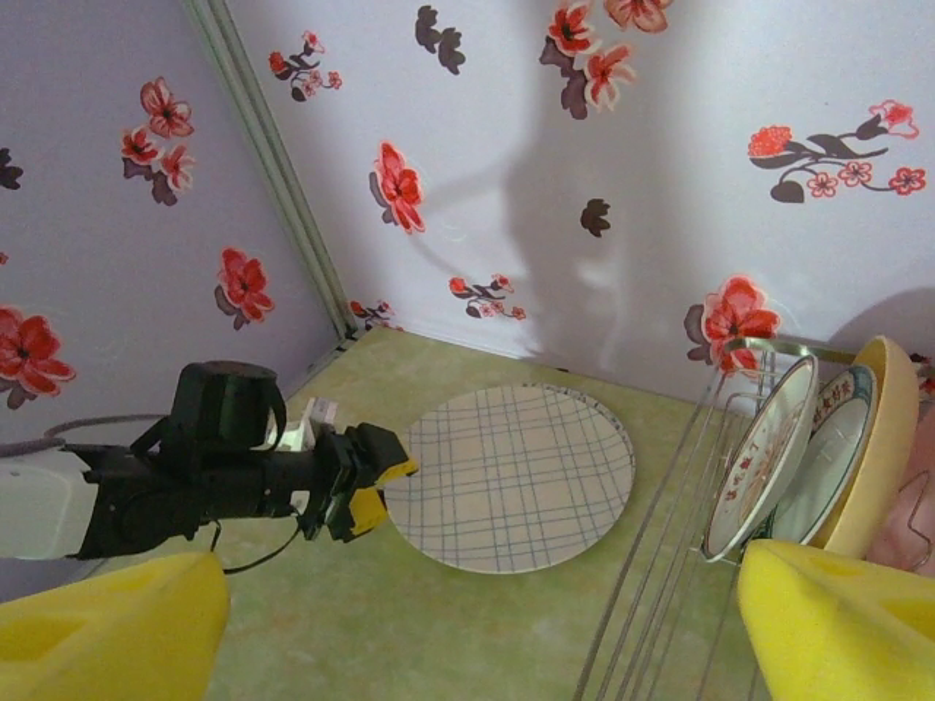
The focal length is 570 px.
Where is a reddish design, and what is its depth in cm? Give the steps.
Pixel: (570, 28)
Endpoints: (547, 32), (589, 24)
Size in the image = √((589 - 547)² + (32 - 24)²) = 43 px
Physical size ≈ 3.7 cm
Distance = focal length · physical size / size in the image = 570 · 3.7 / 43 = 49.0 cm
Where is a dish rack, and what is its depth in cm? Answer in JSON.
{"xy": [669, 641], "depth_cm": 45.0}
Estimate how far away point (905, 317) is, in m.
0.464
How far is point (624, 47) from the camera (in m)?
0.465
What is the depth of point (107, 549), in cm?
36.2
